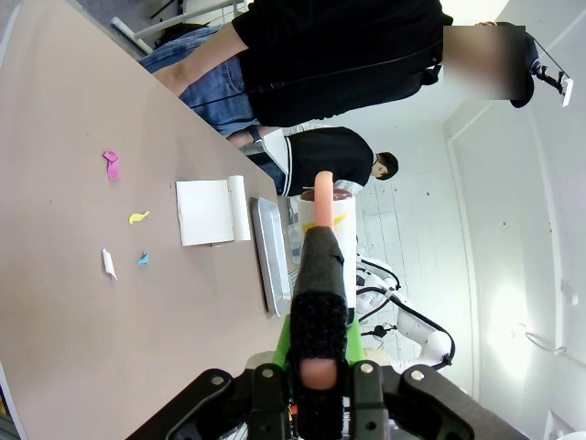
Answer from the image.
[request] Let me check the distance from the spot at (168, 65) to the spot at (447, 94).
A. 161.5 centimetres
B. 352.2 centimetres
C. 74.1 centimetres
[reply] B. 352.2 centimetres
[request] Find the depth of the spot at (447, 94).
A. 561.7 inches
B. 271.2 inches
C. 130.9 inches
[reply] C. 130.9 inches
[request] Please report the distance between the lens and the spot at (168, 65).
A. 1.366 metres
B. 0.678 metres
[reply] B. 0.678 metres
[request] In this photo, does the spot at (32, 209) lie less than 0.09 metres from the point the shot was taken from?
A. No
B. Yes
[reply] A. No
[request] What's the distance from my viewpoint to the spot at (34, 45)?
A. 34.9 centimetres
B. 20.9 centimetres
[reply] B. 20.9 centimetres
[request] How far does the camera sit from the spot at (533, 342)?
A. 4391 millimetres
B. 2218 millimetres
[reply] B. 2218 millimetres
